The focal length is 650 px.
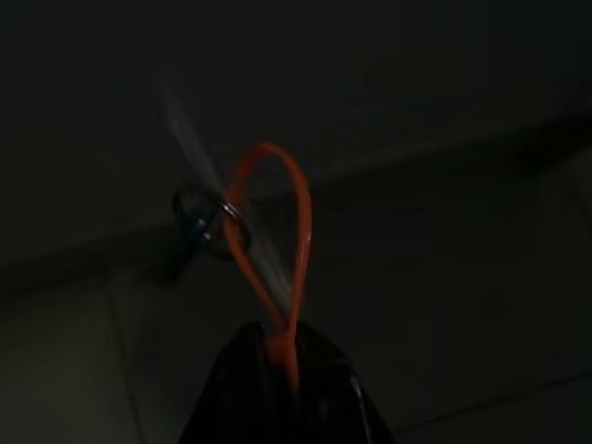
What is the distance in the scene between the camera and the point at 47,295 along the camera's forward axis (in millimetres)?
728

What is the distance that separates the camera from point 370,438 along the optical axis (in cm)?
7.6

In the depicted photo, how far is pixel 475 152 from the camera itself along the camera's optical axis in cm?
80.9

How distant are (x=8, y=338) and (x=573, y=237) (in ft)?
2.228

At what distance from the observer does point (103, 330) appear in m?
0.714

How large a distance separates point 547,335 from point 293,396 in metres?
0.734

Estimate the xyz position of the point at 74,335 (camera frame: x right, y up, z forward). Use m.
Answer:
(-0.255, -0.130, 0.713)

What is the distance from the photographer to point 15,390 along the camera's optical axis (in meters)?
0.689

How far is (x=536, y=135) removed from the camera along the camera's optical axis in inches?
32.42

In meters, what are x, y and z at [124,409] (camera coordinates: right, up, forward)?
(-0.187, -0.205, 0.678)

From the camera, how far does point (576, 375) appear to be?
2.432 feet

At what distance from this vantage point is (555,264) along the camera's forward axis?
0.787m
